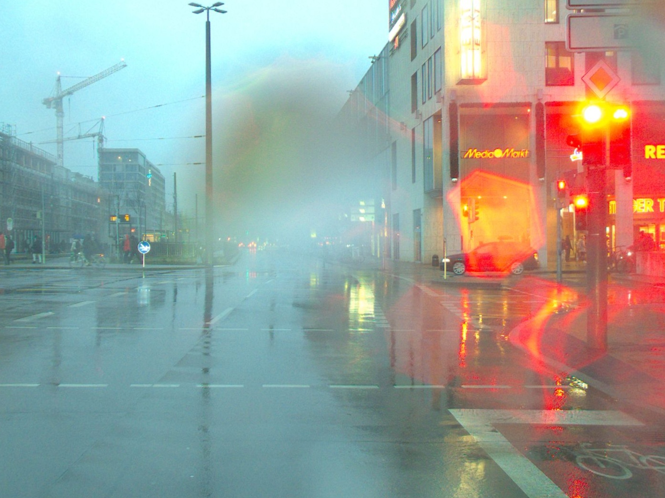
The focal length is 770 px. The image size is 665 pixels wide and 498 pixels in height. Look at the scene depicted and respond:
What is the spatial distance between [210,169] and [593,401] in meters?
39.5

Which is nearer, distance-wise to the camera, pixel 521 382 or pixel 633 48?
pixel 521 382

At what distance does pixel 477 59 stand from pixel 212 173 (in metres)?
35.6

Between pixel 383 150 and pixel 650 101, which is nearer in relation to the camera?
pixel 650 101

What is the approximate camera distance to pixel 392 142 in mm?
62373

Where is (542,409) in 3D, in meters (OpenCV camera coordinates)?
(1.86, 1.36, 6.89)

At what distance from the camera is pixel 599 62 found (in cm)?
1074

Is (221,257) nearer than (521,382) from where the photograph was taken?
No

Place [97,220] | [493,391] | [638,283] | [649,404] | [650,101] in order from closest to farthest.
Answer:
[649,404] → [493,391] → [638,283] → [97,220] → [650,101]

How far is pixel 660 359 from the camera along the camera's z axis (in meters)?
10.2

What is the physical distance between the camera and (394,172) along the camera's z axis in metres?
61.9

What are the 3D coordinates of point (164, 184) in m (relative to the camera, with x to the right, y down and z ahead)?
(-8.61, -3.13, 38.90)

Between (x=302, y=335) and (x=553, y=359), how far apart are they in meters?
47.0

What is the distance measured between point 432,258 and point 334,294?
9.10 meters

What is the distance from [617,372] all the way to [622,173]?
130 feet

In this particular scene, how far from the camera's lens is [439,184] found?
160 ft

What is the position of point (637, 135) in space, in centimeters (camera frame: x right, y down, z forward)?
(1935, -690, 4936)

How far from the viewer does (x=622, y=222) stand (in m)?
45.9

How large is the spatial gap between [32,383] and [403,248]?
51.4m

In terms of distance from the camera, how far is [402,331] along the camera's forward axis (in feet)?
186

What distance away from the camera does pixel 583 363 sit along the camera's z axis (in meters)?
9.70

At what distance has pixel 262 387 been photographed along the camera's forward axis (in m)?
7.82

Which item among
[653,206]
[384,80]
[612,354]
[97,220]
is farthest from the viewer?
[384,80]
